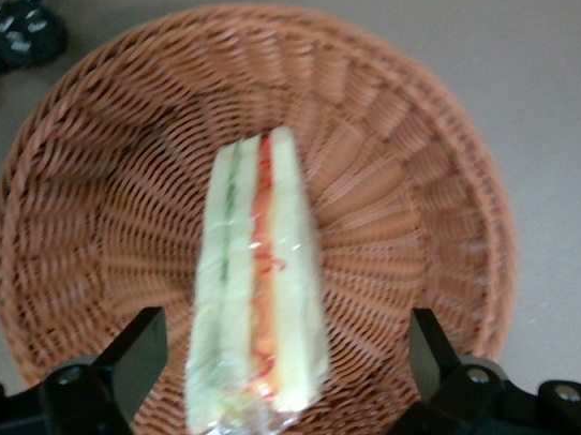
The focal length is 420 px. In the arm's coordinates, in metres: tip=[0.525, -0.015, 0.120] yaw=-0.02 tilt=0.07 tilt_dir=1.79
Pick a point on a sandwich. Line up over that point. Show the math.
Sandwich: pixel (257, 274)
Spot straight below the gripper: (295, 299)
Gap right in the picture ≈ -0.018 m
Gap up in the picture ≈ 0.009 m
Picture right, in the arm's axes = (cos(yaw), sin(yaw)) = (cos(-0.02), sin(-0.02)) = (1.000, -0.020)
Picture up, in the arm's axes = (-sin(yaw), cos(yaw)) = (0.020, 1.000)
Move = gap right × picture right + gap up × picture up = -0.018 × (1.000, -0.020) + 0.009 × (0.020, 1.000) = (-0.018, 0.009) m
New position = tip + move = (0.525, -0.015) + (-0.018, 0.009) = (0.507, -0.006) m
Length of the move = √((-0.018)² + 0.009²) = 0.02012 m
Lined up before moving (within 0.02 m)? 0.02012 ≥ 0.02, so no
